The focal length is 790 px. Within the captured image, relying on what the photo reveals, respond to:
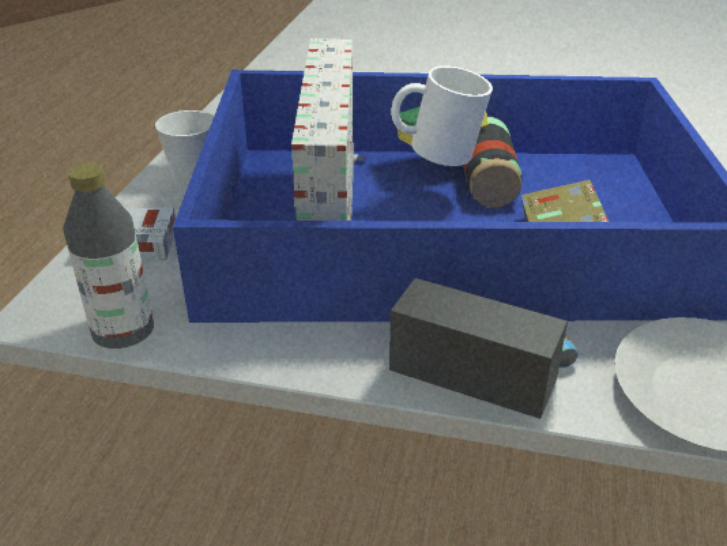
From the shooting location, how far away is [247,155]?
115.2cm

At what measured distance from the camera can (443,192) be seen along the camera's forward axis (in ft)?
3.505

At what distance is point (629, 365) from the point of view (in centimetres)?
77.0

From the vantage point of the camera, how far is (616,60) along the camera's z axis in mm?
1478

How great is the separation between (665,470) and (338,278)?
1.205 ft

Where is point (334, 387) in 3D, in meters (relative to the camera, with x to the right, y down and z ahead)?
(-0.028, 0.111, 0.773)

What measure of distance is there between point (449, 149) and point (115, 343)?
44.1 cm

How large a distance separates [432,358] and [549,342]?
115 millimetres

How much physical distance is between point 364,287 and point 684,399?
0.337 metres

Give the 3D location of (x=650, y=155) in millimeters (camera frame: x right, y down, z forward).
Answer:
(406, -166, 1093)

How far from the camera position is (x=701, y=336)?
0.807 metres

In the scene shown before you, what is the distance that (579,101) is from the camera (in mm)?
1111

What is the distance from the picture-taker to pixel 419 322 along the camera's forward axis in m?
0.736

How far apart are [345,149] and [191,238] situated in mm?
176

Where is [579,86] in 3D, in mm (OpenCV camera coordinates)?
(305, -264, 1098)

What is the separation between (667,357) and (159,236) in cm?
58.1

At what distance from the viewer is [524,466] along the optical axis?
4.825 ft

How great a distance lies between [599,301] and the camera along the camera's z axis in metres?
0.834
